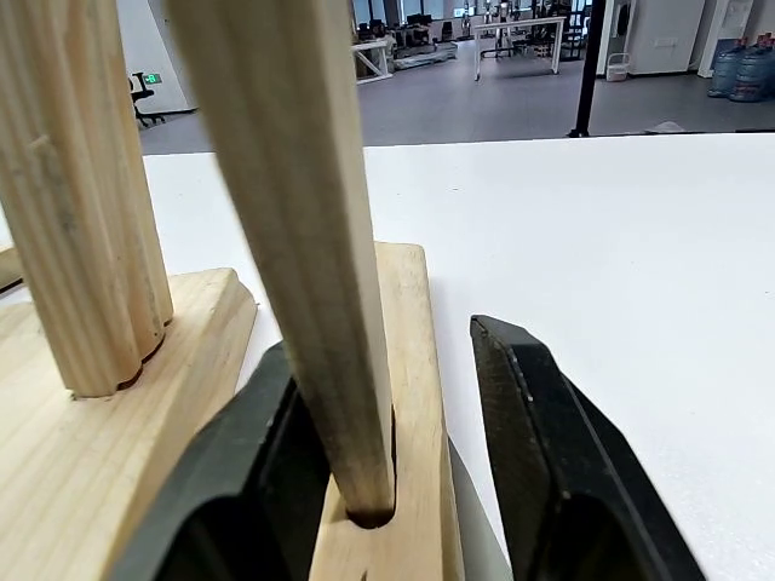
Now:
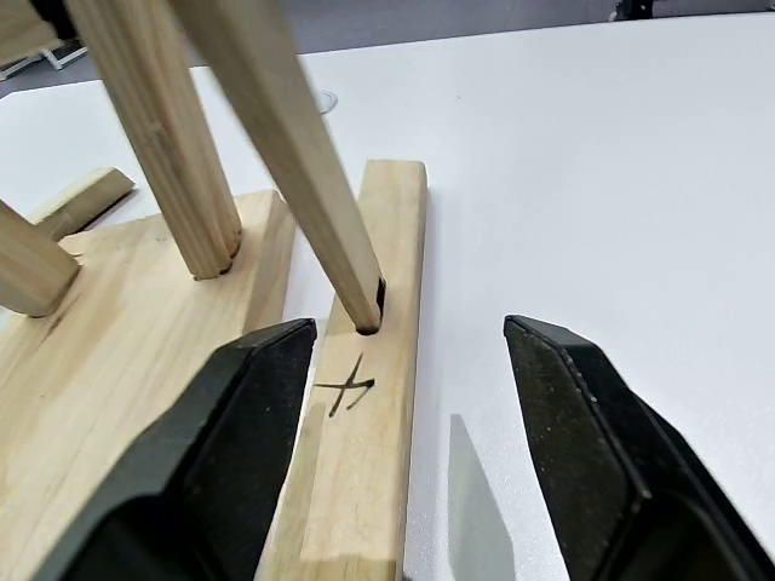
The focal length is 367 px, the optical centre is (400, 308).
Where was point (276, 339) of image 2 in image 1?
on the gripper
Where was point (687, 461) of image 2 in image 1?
on the gripper
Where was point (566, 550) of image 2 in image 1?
on the gripper
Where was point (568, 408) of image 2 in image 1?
on the gripper
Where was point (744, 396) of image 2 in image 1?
out of view
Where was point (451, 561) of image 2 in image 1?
out of view
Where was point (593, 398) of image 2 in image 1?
on the gripper
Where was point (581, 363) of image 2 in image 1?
on the gripper
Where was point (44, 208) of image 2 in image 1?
out of view
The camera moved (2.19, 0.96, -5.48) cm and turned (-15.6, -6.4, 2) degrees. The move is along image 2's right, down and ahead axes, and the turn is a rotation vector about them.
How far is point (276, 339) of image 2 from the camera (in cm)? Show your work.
Same point in image 1: it moves with the camera, so can't triangulate
Estimated depth ≈ 8.1 cm
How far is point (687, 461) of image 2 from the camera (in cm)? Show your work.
Same point in image 1: it moves with the camera, so can't triangulate
Estimated depth ≈ 5.5 cm
